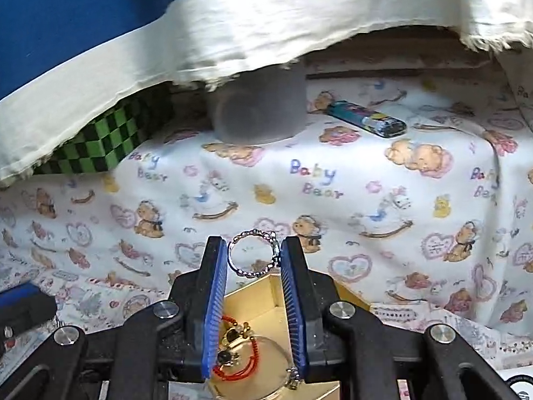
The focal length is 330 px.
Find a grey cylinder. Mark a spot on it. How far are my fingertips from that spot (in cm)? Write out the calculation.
Where the fingertips would meet: at (256, 251), depth ≈ 12.9 cm
Grey cylinder: at (259, 115), depth ≈ 23.6 cm
Ahead = object depth - fingertip depth = 23.6 - 12.9 = 10.7 cm
Right of the fingertips ≈ 0.3 cm
Down from the fingertips ≈ -6.8 cm
Total distance = √(ahead² + right² + down²) = √(10.7² + 0.3² + (-6.8)²) = 12.7 cm
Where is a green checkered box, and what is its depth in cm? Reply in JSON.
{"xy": [103, 142], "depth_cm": 22.7}
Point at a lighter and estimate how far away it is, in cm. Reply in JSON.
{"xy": [367, 117], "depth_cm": 23.2}
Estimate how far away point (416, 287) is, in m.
0.242
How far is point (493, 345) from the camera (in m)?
0.181
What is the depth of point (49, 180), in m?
0.279
